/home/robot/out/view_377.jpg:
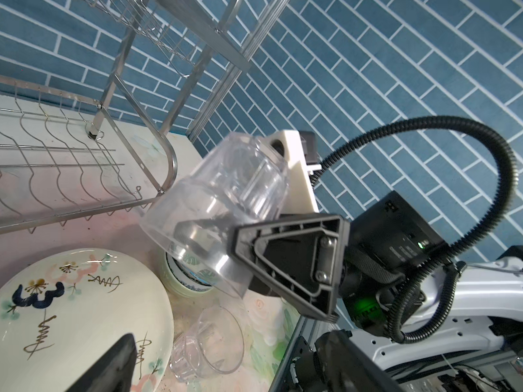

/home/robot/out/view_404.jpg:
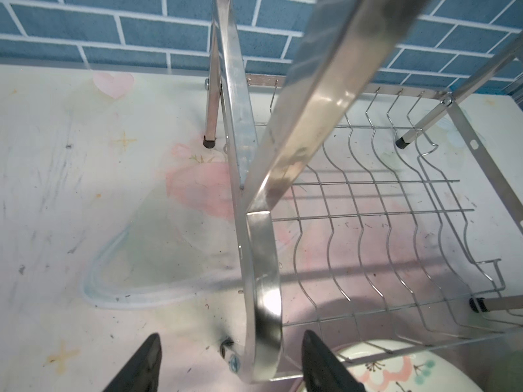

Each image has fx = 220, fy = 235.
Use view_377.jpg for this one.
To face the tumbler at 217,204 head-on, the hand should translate 0.6 cm left and 3.2 cm up.
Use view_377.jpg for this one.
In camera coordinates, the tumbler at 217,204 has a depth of 13.5 cm.
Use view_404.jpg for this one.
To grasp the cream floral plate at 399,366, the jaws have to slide right.
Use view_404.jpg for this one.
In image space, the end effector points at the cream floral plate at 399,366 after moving down.
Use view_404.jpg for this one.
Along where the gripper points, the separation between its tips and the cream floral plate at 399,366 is 5.1 cm.
